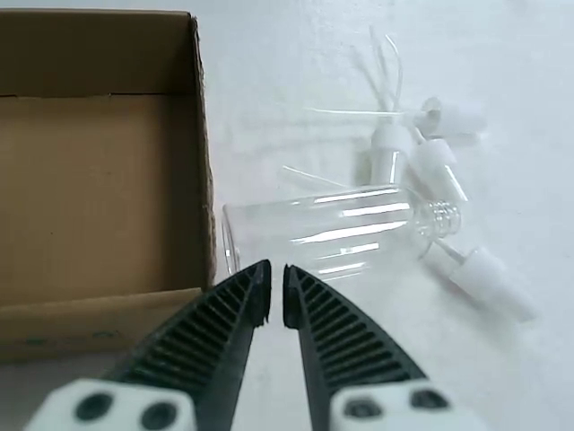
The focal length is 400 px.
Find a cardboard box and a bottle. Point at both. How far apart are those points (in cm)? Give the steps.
Cardboard box: pixel (106, 224), depth: about 19.9 cm
Bottle: pixel (345, 233), depth: about 21.5 cm
Difference in the image plane: about 11.9 cm
Depth difference = 21.5 - 19.9 = 1.6 cm
Straight-line distance = sqrt(difference in the image plane^2 + depth difference^2) = sqrt(11.9^2 + 1.6^2) = 12.0 cm
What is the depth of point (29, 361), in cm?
16.6
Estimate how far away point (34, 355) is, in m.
0.160
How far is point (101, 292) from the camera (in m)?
0.183
